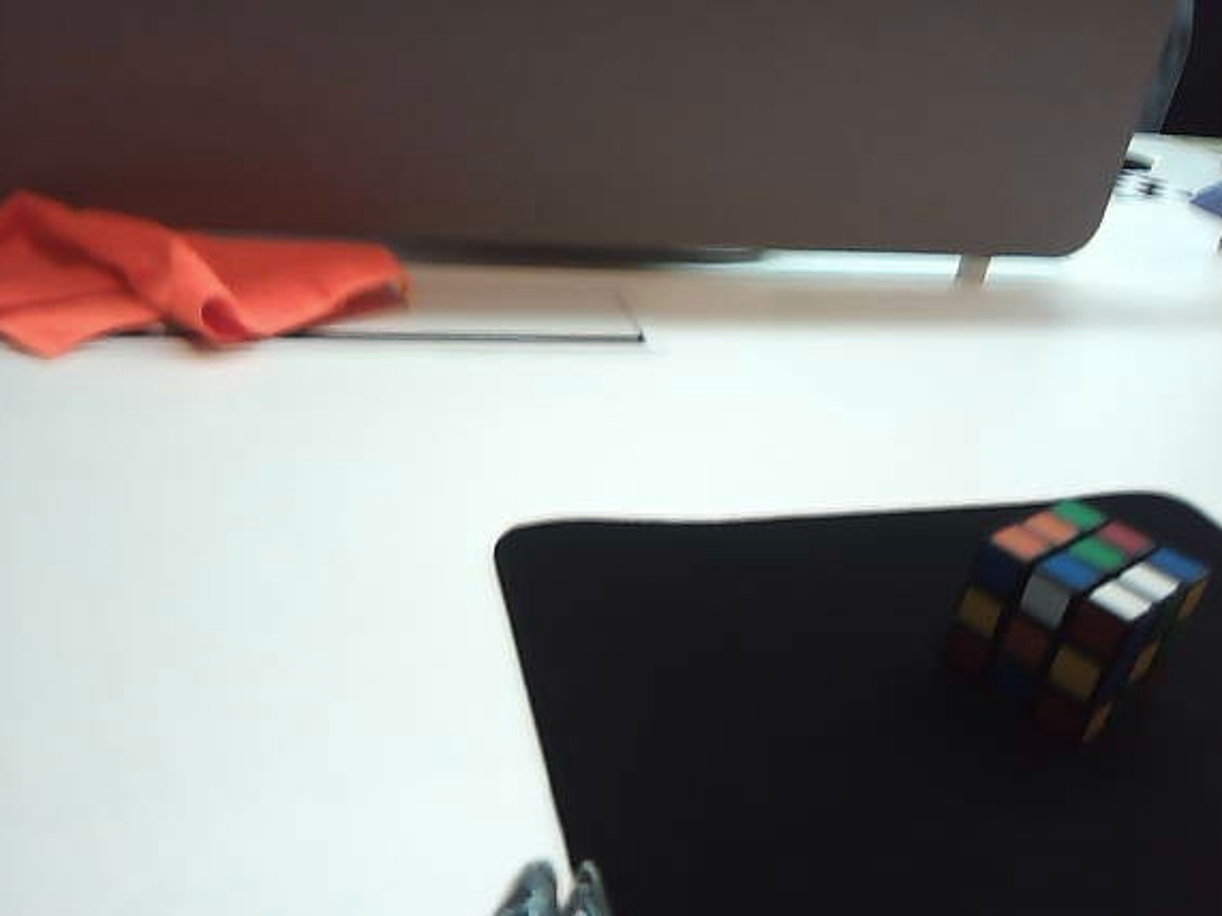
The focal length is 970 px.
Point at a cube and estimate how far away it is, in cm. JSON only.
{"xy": [1073, 604], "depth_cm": 32.5}
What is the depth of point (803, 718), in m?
0.340
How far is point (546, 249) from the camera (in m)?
0.746
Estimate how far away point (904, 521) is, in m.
0.465
